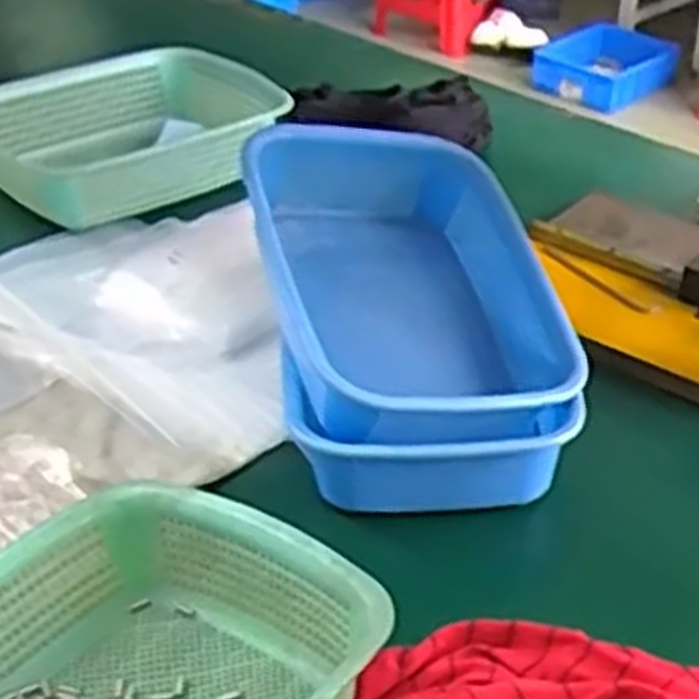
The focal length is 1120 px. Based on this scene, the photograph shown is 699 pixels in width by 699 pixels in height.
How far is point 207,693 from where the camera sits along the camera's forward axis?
64.9 centimetres

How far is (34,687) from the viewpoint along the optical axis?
65.0cm

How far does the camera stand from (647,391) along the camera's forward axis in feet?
2.88

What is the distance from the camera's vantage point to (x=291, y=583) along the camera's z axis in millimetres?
654

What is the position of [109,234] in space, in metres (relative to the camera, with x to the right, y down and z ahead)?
(-0.221, -0.103, 1.146)

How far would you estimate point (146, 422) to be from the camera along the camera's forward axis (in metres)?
0.89

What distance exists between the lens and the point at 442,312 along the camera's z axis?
98.4cm

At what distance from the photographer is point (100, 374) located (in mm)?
953

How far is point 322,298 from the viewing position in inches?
38.46

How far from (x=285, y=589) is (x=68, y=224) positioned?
0.60 meters

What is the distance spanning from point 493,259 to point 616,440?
182 millimetres

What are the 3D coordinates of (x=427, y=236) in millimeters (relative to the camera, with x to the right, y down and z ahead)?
(69, -95, 994)

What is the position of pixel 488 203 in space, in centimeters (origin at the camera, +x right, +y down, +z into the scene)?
(11.4, -11.6, 93.4)

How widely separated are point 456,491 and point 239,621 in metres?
0.18

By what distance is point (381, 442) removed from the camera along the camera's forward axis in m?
0.77

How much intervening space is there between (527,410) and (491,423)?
27 millimetres
